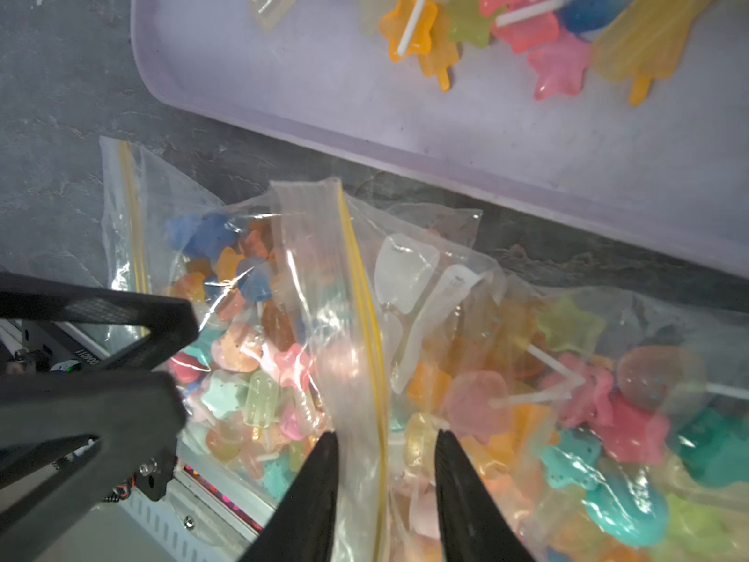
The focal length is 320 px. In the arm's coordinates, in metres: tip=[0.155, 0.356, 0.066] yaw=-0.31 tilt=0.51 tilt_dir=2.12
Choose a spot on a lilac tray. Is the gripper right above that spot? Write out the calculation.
Lilac tray: pixel (698, 174)
Where the gripper would land: (413, 406)
Offset right in the picture ≈ 0.084 m
Offset up in the picture ≈ 0.079 m
Picture right, in the arm's axes = (cos(yaw), sin(yaw)) = (cos(-0.31), sin(-0.31)) = (0.952, -0.305)
Picture up, in the arm's axes = (-sin(yaw), cos(yaw)) = (0.305, 0.952)
Move = offset right * picture right + offset up * picture up = 0.084 * (0.952, -0.305) + 0.079 * (0.305, 0.952) = (0.104, 0.050) m
Goal = tip + move = (0.155, 0.356) + (0.104, 0.050) = (0.259, 0.406) m
Distance to move = sqrt(0.104^2 + 0.050^2) = 0.115 m
Lined up (within 0.02 m)? 0.115 >= 0.02, so no
